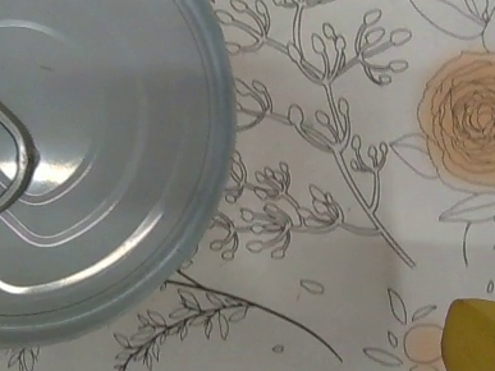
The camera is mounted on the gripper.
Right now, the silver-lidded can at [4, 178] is 5 cm from the gripper tips.
